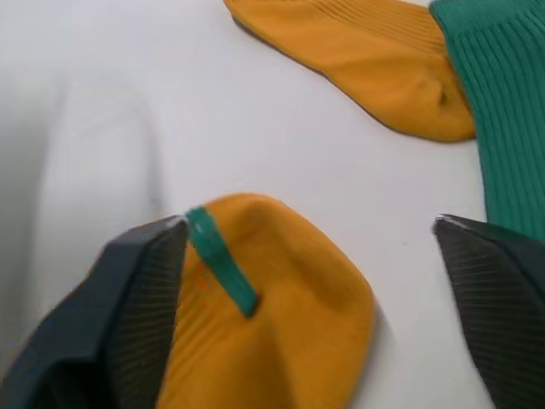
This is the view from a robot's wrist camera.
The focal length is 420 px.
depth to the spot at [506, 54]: 6in
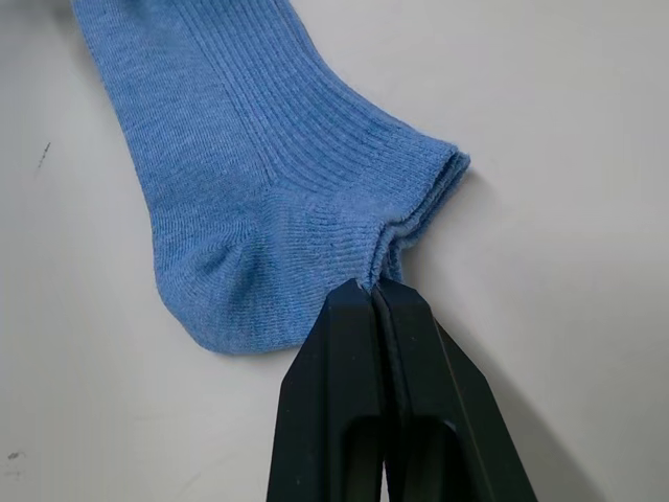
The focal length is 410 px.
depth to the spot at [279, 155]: 5in
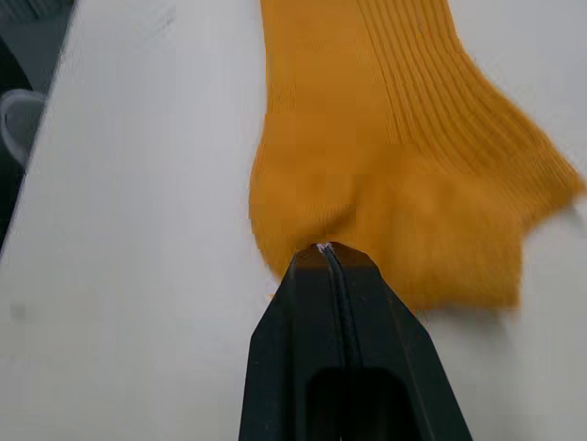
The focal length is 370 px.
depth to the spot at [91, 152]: 5in
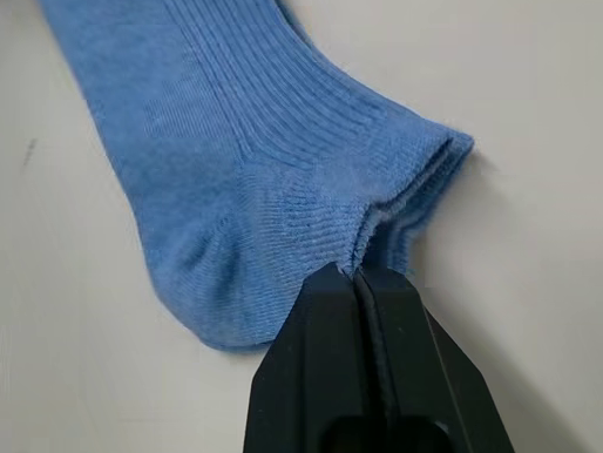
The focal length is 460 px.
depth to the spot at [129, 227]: 7in
